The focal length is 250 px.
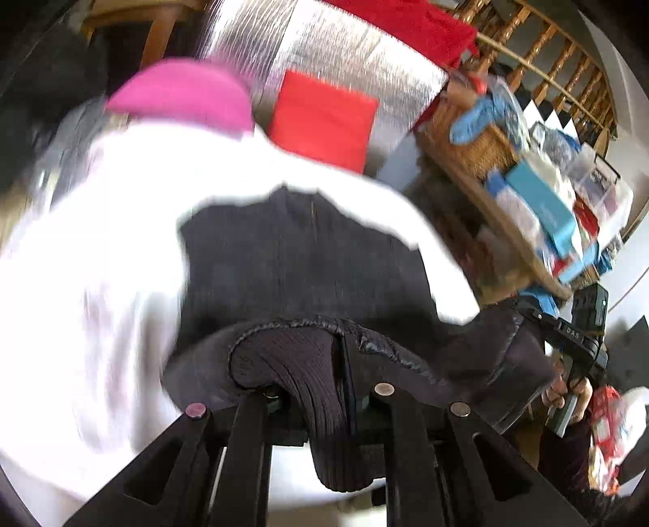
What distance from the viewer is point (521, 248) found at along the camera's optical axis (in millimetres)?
553

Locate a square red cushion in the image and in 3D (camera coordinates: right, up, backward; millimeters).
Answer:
(325,118), at (6, 608, -804)

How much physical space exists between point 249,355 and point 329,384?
0.037m

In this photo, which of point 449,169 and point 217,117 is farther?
point 449,169

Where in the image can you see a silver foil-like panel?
(337, 53)

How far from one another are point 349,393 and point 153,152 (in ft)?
2.160

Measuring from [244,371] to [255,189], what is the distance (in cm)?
55.4

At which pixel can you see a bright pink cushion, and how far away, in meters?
[183,95], 0.398 meters

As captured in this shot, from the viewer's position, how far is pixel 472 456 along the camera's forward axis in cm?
4.4

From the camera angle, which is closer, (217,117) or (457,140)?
(217,117)

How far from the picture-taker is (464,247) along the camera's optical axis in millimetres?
987

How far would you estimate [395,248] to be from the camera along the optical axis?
578mm

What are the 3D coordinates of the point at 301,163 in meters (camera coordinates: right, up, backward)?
(-0.069, 0.371, -0.739)

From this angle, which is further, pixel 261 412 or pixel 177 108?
pixel 177 108

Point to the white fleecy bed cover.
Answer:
(102, 251)

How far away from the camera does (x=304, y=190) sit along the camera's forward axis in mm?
630

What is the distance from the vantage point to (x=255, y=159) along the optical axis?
1.973 feet

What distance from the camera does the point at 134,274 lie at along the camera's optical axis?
0.989ft

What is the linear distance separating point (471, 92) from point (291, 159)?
2.350ft

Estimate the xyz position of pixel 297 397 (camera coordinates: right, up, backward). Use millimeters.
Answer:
(-9, -43, -81)

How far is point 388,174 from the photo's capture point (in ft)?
4.007
